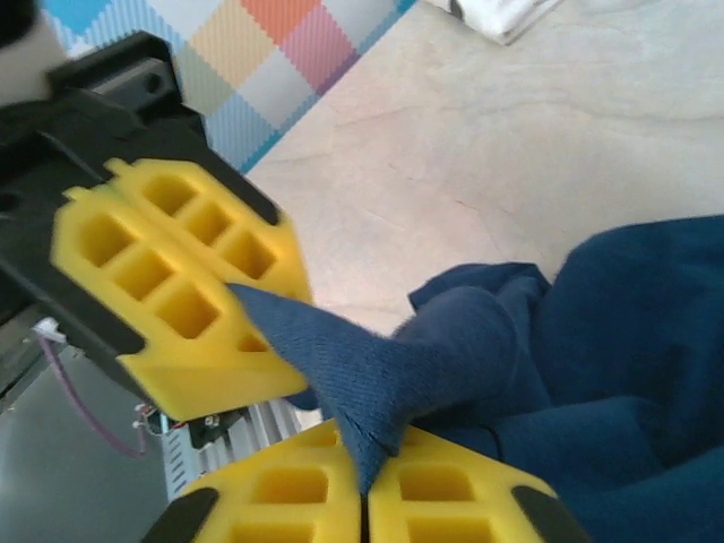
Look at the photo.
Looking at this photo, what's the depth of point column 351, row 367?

Roughly 72 millimetres from the viewpoint.

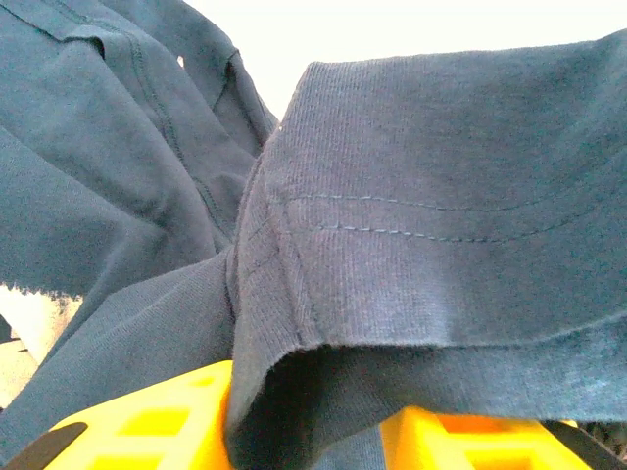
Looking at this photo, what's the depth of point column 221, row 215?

Roughly 239 millimetres from the viewpoint.

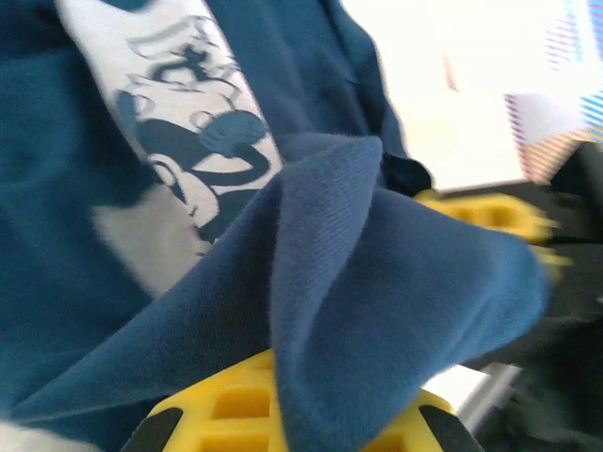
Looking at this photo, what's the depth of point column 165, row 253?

Roughly 219 millimetres from the viewpoint.

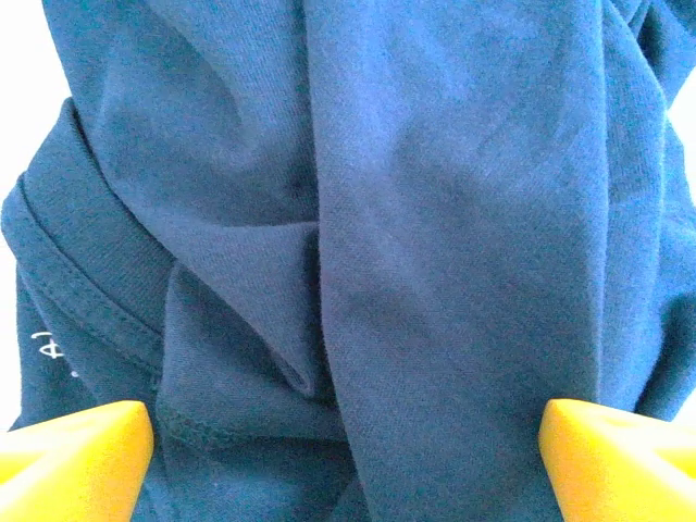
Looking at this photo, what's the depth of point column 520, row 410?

Roughly 93 millimetres from the viewpoint.

